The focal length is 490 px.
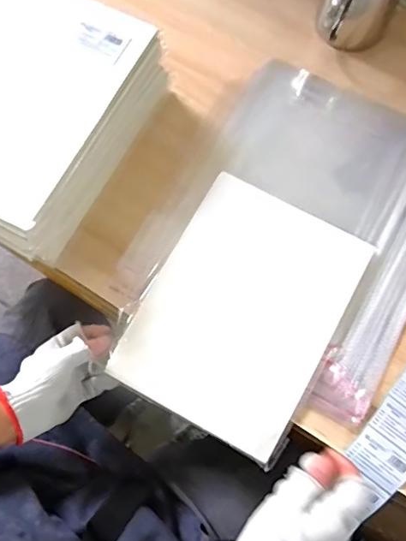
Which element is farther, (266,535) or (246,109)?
(246,109)

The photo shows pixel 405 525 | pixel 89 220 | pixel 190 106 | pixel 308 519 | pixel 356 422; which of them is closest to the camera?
pixel 308 519

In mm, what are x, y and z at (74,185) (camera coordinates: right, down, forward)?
(-131, -84, 512)

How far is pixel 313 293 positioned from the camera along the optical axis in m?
0.54

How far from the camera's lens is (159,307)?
516 mm

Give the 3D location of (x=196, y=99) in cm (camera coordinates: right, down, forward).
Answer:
(-1.1, -19.8, 63.2)

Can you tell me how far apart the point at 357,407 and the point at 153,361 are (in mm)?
211

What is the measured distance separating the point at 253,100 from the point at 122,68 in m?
0.18

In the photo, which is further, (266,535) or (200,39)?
(200,39)

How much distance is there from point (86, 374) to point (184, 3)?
0.50 m

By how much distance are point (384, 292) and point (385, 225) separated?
81 millimetres

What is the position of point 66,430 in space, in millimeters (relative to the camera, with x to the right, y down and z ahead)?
(-163, 190, 551)

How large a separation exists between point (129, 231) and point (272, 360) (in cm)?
21.2

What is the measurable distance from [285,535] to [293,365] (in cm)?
17.1

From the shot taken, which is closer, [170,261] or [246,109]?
[170,261]

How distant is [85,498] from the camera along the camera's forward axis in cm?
46.7

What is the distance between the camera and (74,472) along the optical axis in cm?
49.2

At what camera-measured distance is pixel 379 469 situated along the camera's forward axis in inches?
18.72

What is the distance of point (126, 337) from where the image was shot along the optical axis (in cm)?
50.0

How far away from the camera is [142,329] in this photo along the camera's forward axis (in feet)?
1.66

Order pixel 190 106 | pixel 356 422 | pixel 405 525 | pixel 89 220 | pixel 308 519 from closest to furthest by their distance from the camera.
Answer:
pixel 308 519 < pixel 356 422 < pixel 89 220 < pixel 190 106 < pixel 405 525

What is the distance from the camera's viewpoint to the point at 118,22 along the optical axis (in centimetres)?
54.3

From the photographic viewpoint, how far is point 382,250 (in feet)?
1.87
